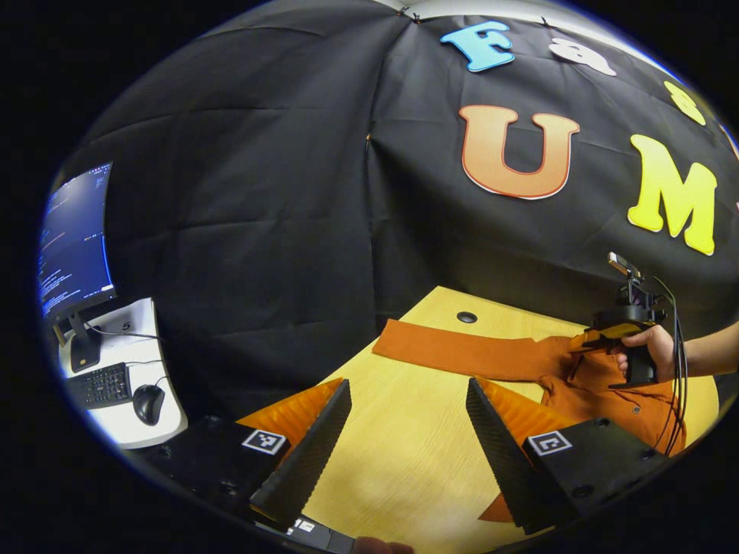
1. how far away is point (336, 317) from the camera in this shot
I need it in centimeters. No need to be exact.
about 76 cm
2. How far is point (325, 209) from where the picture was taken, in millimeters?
about 644 mm
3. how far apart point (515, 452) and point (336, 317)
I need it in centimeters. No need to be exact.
about 72 cm
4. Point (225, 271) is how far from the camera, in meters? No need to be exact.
about 0.58 m
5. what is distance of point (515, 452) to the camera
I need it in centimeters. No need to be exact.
about 6 cm
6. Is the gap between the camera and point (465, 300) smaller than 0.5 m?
no
